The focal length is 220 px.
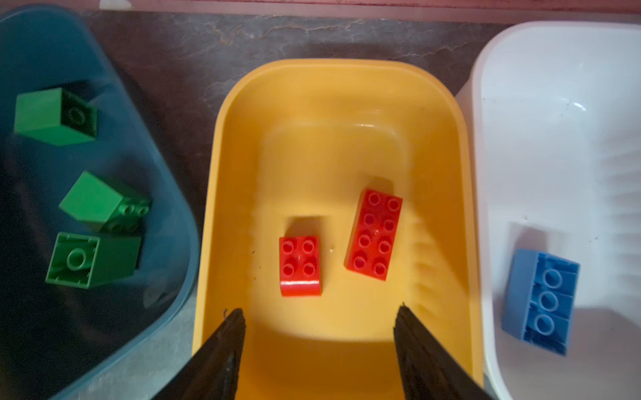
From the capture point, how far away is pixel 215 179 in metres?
0.14

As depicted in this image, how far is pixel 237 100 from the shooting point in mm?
154

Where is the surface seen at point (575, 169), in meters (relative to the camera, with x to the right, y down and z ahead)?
(0.233, -0.020, 0.202)

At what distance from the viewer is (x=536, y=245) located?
19.3 centimetres

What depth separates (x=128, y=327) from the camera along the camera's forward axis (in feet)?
0.62

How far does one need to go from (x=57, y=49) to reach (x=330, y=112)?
233 millimetres

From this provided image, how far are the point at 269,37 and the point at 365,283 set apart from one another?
0.800ft

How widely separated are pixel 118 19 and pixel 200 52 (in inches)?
3.92

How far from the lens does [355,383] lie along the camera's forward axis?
18.0cm

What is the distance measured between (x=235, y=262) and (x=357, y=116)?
15.2cm

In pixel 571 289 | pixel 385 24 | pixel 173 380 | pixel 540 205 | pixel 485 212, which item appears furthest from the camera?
pixel 385 24

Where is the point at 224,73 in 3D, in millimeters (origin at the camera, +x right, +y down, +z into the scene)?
(-92, -113, 227)

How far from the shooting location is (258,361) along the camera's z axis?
18.1 centimetres

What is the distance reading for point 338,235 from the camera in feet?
0.65

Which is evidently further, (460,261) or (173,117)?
(173,117)

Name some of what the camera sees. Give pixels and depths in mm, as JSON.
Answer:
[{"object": "square red brick", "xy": [299, 264], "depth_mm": 176}, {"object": "oblong red brick", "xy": [375, 233], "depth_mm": 178}, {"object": "orange-yellow tub", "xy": [340, 65], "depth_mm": 154}]

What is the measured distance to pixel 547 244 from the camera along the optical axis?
0.635 ft
